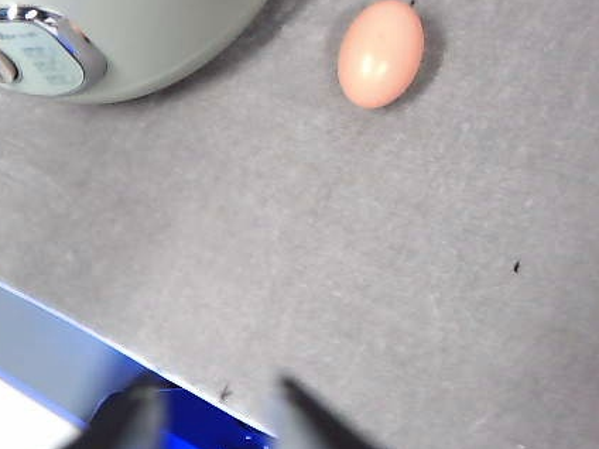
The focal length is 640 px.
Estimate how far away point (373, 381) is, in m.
0.325
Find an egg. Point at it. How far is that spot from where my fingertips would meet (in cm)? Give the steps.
Where the fingertips would meet: at (215, 384), depth ≈ 13.4 cm
Egg: at (382, 45), depth ≈ 33.1 cm
Forward = object depth − fingertip depth = 33.1 − 13.4 = 19.7 cm
Right of the fingertips ≈ 8.6 cm
Down from the fingertips ≈ -13.8 cm
Total distance = √(forward² + right² + down²) = √(19.7² + 8.6² + (-13.8)²) = 25.5 cm
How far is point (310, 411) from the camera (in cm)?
10.7
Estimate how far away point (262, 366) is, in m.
0.346
